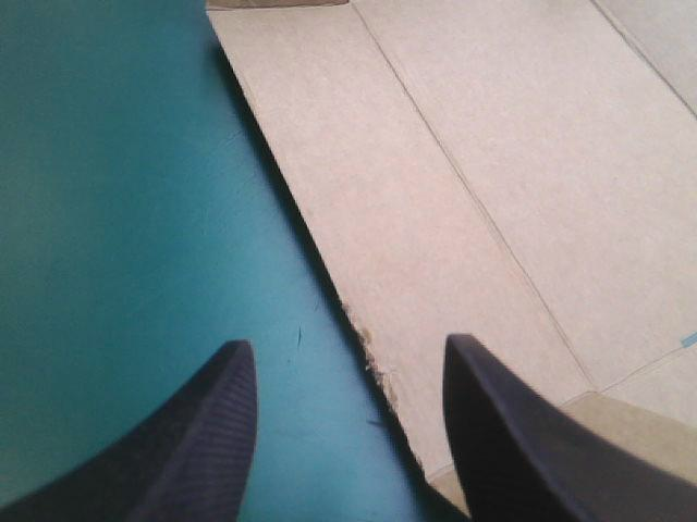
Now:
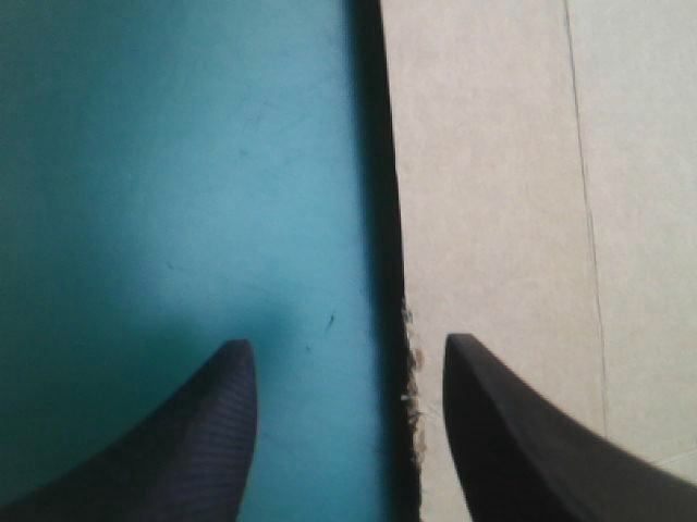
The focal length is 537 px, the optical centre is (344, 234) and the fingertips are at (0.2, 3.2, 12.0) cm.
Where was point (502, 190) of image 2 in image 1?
[391, 205]
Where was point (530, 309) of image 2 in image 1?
[450, 278]
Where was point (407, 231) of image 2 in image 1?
[324, 252]
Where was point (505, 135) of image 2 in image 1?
[381, 171]
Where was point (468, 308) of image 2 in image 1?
[394, 290]
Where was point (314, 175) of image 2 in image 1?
[254, 245]
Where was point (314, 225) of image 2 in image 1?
[265, 276]
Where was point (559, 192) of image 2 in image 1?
[443, 195]
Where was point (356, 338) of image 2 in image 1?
[325, 344]
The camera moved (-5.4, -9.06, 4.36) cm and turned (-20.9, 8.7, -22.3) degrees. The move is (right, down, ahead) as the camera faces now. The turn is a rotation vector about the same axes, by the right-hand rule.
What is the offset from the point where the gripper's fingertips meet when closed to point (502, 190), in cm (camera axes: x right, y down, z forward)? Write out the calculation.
Same point in image 1: (391, 205)
Lens distortion: small
Without the rotation = (391, 205) rotated by (20.9, -8.7, 22.3) degrees = (359, 7)
Shift in y = 7 - 190 = -183 px
Pixels from centre = 7 - 234 = -227 px
Depth = (focal length × move down - pixels from centre × move ahead) / shift = (537 × (-9.06) - (-227) × 4.36) / (-183) = (-4865.22 - (-989.72)) / (-183) = -3875.5 / (-183) = 21.2 cm
Right of the camera = (x - centre x) × depth / focal length = (502 - 344) × 21.2 / 537 = 6.2 cm
Down from the camera = (y - centre y) × depth / focal length = (190 - 234) × 21.2 / 537 = -1.7 cm
From the fingertips = (right, down, depth) - fingertips = (6.2, -1.7, 21.2) - (0.2, 3.2, 12.0) = (6.0, -4.9, 9.2) cm
Between the fingers? no
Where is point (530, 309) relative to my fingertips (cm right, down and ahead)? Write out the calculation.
Same point in image 1: (450, 278)
Lens distortion: small
Without the rotation = (450, 278) rotated by (20.9, -8.7, 22.3) degrees = (384, 106)
Shift in y = 106 - 309 = -203 px
Pixels from centre = 106 - 234 = -128 px
Depth = (focal length × move down - pixels from centre × move ahead) / shift = (537 × (-9.06) - (-128) × 4.36) / (-203) = (-4865.22 - (-558.08)) / (-203) = -4307.14 / (-203) = 21.2 cm
Right of the camera = (x - centre x) × depth / focal length = (530 - 344) × 21.2 / 537 = 7.3 cm
Down from the camera = (y - centre y) × depth / focal length = (309 - 234) × 21.2 / 537 = 3.0 cm
From the fingertips = (right, down, depth) - fingertips = (7.3, 3.0, 21.2) - (0.2, 3.2, 12.0) = (7.1, -0.2, 9.2) cm
Between the fingers? no
